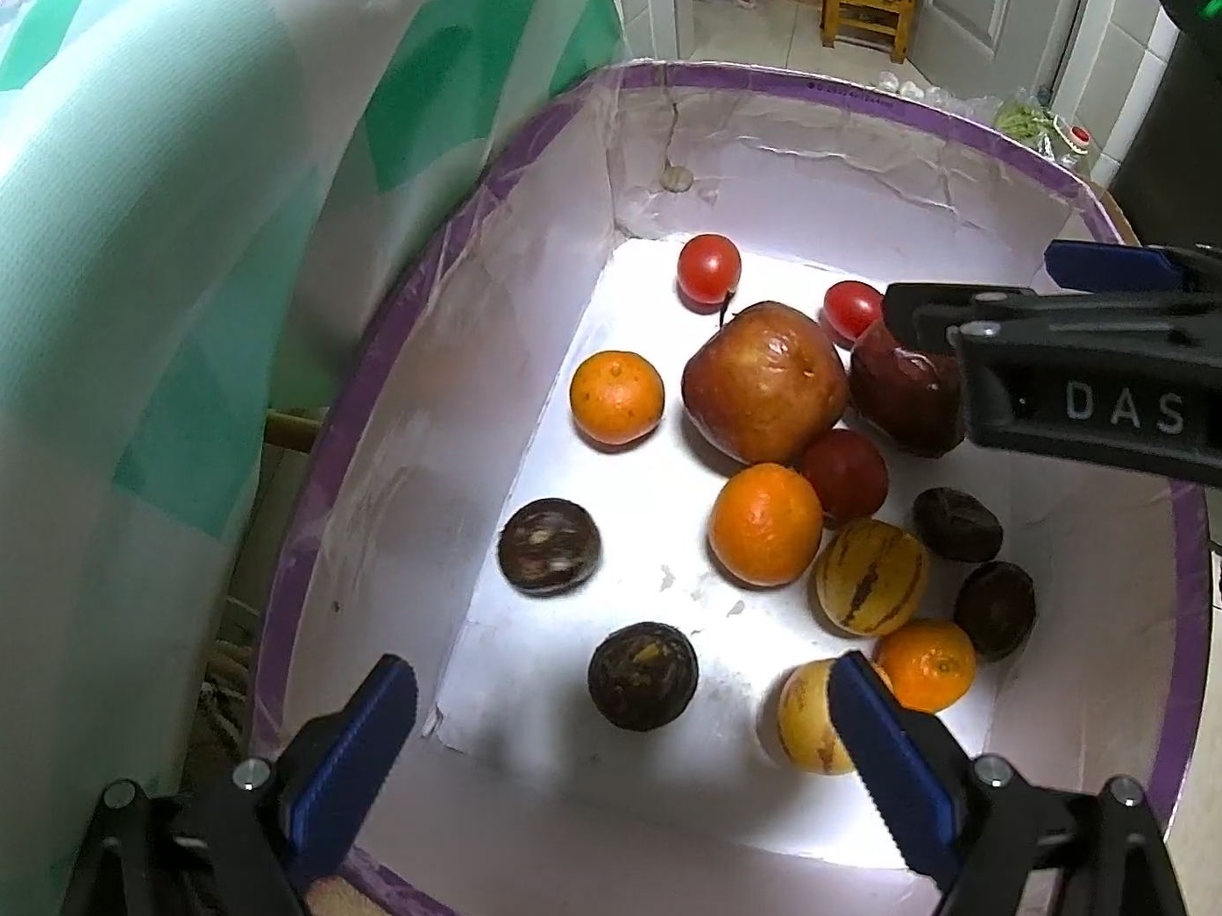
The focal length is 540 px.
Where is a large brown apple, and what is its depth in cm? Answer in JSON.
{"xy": [764, 386], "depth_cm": 18.4}
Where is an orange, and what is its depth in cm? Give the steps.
Location: (764, 524)
Opposite edges: (739, 579), (793, 471)
Size in the image = √((793 − 739)² + (579 − 471)²) = 121 px
Real size ≈ 4.4 cm
Distance from the camera = focal length × real size ÷ size in the image = 540 × 4.4 ÷ 121 = 19.6 cm
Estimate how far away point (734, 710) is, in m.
0.20
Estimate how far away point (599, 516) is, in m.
0.23
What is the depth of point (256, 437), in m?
0.09
